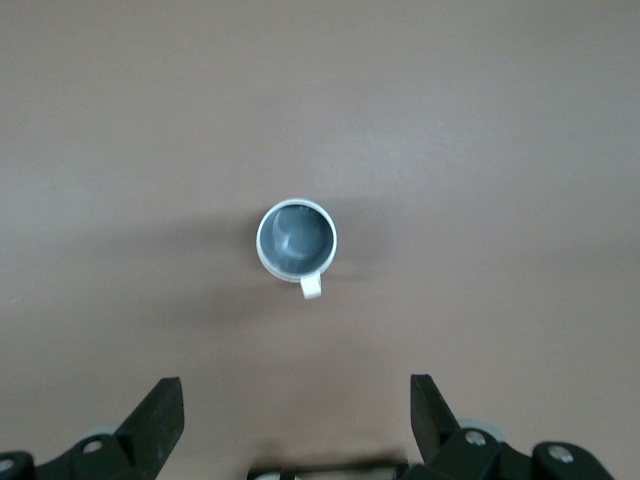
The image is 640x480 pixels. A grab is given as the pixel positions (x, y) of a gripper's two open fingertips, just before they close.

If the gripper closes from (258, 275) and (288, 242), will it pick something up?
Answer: Yes

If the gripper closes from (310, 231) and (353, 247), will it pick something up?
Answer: Yes

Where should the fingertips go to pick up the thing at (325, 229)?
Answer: [[255, 249], [326, 275]]

